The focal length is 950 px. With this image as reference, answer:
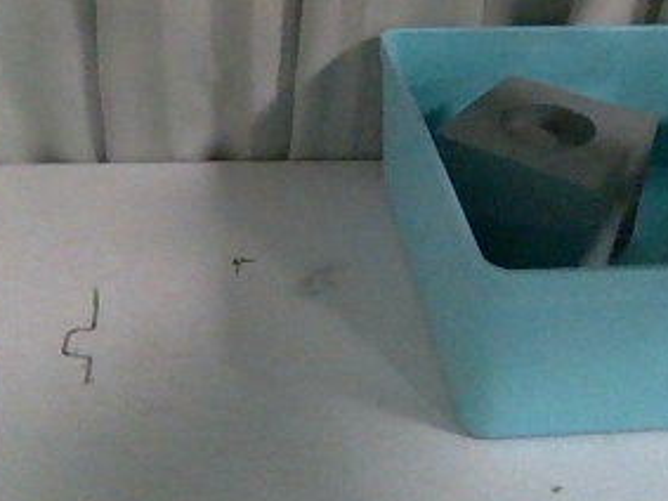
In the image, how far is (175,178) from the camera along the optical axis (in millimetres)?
608

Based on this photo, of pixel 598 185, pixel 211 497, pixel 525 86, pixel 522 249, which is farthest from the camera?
pixel 525 86

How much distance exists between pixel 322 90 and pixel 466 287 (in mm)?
223

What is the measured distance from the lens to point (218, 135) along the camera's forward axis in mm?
614

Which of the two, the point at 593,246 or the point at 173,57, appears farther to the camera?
the point at 173,57

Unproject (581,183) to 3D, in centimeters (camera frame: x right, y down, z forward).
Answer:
(11.9, -3.3, 46.4)

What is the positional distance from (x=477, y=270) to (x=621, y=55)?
265 millimetres

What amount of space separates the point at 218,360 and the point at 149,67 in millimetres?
198

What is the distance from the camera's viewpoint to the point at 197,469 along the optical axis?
1.399ft

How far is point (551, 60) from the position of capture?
581 millimetres

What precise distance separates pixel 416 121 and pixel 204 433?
184 millimetres

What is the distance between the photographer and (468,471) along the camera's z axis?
0.435m

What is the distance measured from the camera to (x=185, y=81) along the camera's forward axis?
58.0 cm

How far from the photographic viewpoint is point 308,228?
572 mm

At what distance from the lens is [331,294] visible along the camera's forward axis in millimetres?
524

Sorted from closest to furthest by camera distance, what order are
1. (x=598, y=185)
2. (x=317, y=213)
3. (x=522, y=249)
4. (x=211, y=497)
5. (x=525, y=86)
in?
1. (x=211, y=497)
2. (x=598, y=185)
3. (x=522, y=249)
4. (x=525, y=86)
5. (x=317, y=213)

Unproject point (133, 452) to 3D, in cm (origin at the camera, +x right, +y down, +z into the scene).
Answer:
(-9.1, 9.1, 43.1)

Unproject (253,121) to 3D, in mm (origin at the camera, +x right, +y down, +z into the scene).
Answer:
(-52, -84, 607)

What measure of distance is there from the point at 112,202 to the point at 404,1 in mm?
218

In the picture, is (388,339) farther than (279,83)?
No

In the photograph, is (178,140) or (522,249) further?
(178,140)

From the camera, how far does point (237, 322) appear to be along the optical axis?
503 mm

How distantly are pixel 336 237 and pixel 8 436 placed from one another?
221 mm
